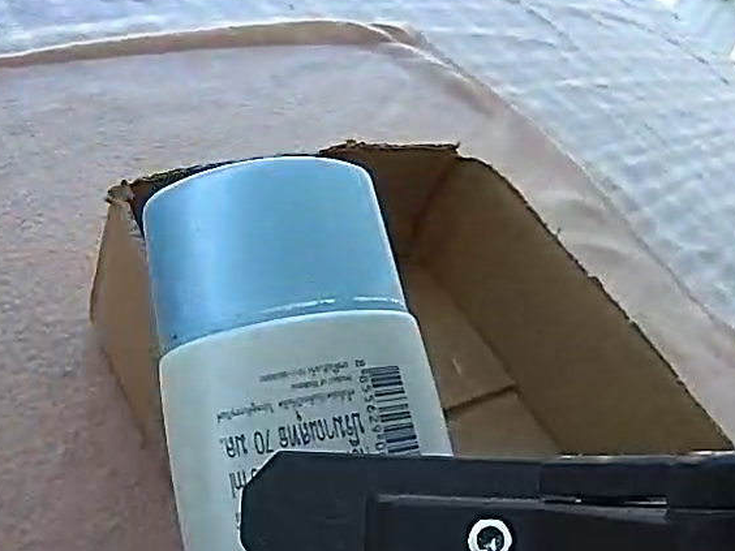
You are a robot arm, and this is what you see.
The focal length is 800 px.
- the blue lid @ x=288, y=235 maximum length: 4.1 centimeters
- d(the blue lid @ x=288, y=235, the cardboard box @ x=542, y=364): 22.5 centimeters
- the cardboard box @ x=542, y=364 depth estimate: 33.2 centimeters
